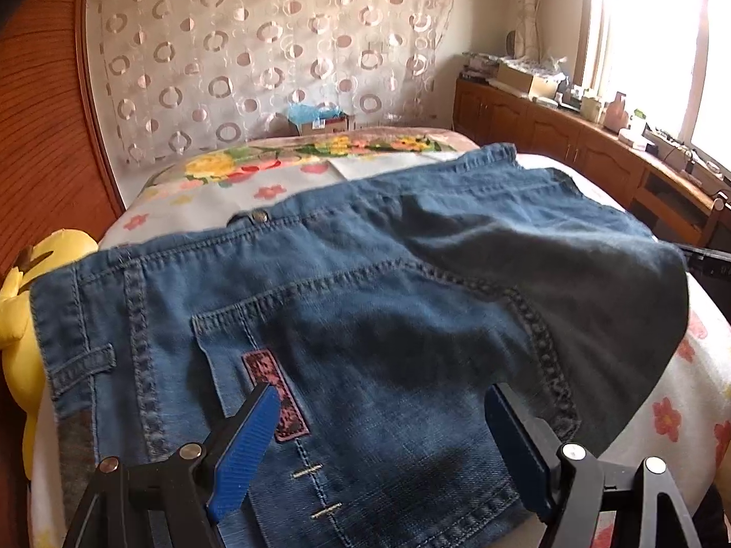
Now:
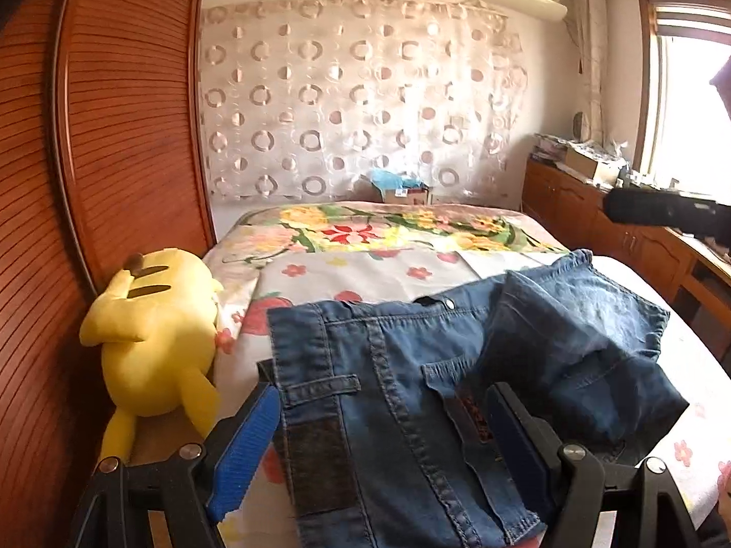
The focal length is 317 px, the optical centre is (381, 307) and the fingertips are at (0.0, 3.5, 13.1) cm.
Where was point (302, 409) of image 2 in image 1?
[65, 399]
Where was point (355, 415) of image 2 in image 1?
[108, 402]
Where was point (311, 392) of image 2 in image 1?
[69, 376]
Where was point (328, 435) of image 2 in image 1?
[84, 432]
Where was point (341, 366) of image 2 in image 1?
[97, 336]
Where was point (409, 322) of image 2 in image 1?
[189, 256]
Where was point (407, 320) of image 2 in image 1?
[187, 253]
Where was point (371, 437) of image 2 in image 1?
[119, 434]
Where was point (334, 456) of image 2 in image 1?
[86, 461]
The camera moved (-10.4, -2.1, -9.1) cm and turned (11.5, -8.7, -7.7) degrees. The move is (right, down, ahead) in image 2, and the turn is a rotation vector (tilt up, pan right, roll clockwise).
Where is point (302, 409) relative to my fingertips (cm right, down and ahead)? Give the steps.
Same point in image 1: (65, 399)
Lens distortion: too large to triangulate
Estimated depth: about 20.2 cm
Right of the camera: about -5.4 cm
Down from the camera: about 6.9 cm
Offset = (right, down, depth) - fingertips = (-5.4, 6.9, 20.2) - (0.0, 3.5, 13.1) = (-5.4, 3.4, 7.1) cm
Is that point where the fingertips would close? no
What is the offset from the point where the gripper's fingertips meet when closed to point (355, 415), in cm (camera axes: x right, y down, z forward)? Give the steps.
Same point in image 1: (108, 402)
Lens distortion: too large to triangulate
Estimated depth: about 20.5 cm
Right of the camera: about -1.8 cm
Down from the camera: about 7.3 cm
Offset = (right, down, depth) - fingertips = (-1.8, 7.3, 20.5) - (0.0, 3.5, 13.1) = (-1.8, 3.8, 7.4) cm
Is that point where the fingertips would close? no
